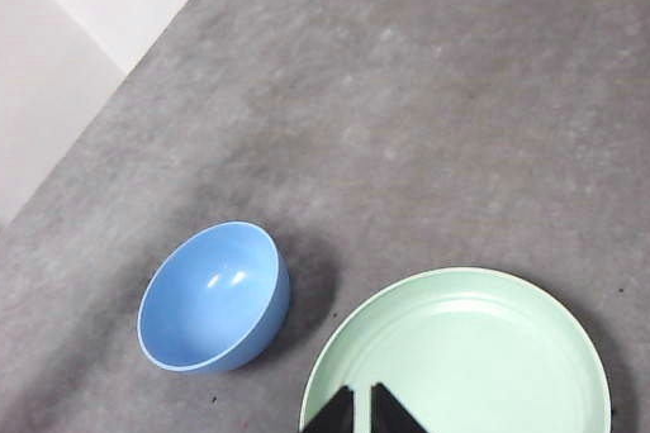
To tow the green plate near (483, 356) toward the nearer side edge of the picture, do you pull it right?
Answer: yes
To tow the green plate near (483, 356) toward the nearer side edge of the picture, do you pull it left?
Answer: no
